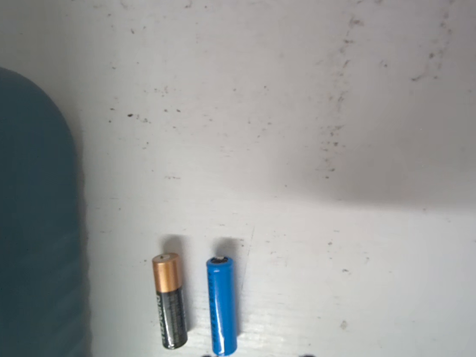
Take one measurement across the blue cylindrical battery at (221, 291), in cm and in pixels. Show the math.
Physical span ≈ 5.0 cm
Edge pixels: (220, 256), (224, 356)
Span in the image = √((224 - 220)² + (356 - 256)²) = 100 px
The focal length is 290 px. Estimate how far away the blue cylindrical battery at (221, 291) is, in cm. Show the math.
Depth = focal length × physical span / span in the image = 290 × 5.0 / 100 = 14.5 cm
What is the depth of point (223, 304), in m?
0.147
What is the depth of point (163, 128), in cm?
14.6
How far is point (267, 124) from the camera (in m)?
0.139
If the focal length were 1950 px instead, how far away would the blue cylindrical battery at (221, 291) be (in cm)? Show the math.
Depth = focal length × physical span / span in the image = 1950 × 5.0 / 100 = 97.5 cm
